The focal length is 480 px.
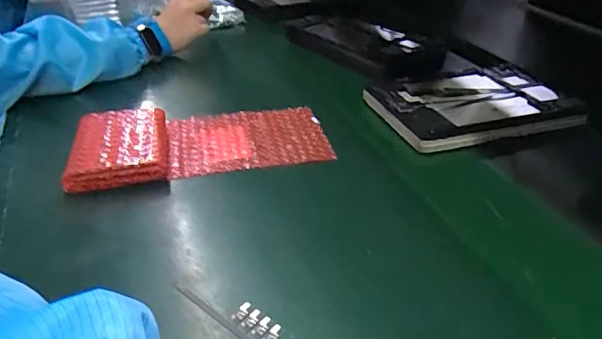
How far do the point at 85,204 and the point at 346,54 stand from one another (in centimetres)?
48.8

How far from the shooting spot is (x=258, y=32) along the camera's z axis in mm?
914

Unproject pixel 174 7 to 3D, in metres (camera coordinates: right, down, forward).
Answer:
(-0.222, -0.285, 0.853)

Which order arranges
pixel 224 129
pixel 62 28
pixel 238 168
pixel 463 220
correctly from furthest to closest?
pixel 62 28 → pixel 224 129 → pixel 238 168 → pixel 463 220

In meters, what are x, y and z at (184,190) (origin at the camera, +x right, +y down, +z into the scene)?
(-0.115, 0.021, 0.480)

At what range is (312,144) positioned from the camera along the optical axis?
0.545 metres

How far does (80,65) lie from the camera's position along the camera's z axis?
2.147 ft

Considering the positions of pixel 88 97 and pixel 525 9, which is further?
pixel 525 9

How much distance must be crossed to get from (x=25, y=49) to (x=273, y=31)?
432 mm

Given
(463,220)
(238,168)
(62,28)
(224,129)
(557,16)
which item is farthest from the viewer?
(557,16)

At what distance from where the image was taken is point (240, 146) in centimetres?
53.2

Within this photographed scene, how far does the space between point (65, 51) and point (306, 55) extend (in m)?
0.391

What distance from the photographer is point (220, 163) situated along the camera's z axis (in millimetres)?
511

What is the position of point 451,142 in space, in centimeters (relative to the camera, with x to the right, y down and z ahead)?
(17.5, -3.1, 56.4)

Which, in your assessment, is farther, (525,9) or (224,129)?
(525,9)

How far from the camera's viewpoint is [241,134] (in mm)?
559

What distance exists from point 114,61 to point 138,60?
35 millimetres

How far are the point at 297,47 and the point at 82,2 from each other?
0.564 metres

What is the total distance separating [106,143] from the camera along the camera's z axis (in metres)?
0.521

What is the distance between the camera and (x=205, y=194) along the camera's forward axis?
47.6 centimetres

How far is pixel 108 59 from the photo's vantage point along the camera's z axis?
0.667 metres

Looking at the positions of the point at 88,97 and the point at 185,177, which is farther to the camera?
the point at 88,97

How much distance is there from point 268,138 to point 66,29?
32.9 cm
